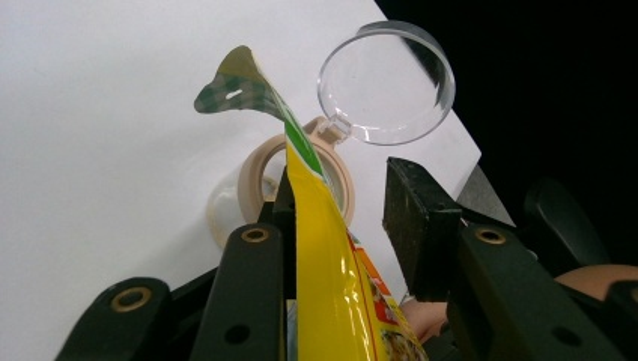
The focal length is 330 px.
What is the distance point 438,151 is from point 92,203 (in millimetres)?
398

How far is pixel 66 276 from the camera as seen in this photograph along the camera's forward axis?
206 millimetres

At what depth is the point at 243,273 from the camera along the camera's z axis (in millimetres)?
63

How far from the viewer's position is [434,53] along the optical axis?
0.563 feet

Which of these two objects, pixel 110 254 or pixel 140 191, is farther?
pixel 140 191

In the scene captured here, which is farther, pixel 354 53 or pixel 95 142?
pixel 95 142

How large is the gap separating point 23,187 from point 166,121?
0.101 metres

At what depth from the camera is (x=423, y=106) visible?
20.0cm

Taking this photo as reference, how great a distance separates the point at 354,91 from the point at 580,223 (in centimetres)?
38.7

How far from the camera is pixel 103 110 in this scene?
0.792 ft

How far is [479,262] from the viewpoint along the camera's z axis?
65 millimetres

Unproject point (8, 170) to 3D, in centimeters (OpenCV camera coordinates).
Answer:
(-19.5, -0.6, 20.4)

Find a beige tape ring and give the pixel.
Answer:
[256,176]

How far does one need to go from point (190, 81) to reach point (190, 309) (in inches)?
10.20

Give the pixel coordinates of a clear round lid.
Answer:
(387, 83)

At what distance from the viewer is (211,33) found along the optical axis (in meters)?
0.308

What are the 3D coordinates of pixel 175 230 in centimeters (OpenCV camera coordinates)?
(-10.9, 3.8, 24.7)

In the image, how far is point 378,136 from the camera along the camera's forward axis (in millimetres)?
221

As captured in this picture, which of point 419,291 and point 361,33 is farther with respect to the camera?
point 361,33
